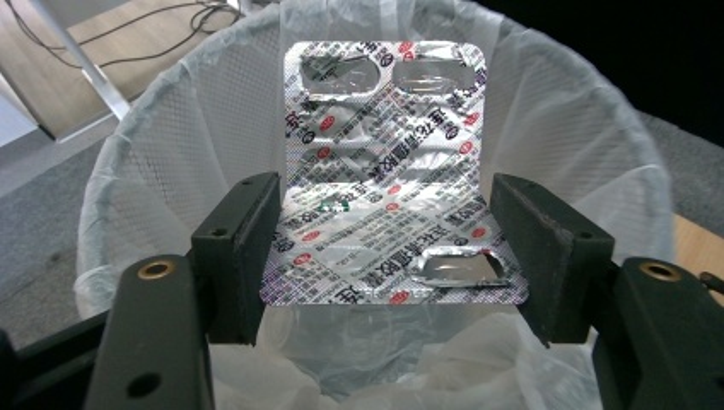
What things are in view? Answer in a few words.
Blister pack, lined bin, gripper jaws, cables, floor

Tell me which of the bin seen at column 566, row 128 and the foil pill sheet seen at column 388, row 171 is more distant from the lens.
Probably the bin.

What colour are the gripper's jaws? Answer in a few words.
Black

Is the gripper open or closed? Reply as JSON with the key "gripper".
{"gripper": "open"}

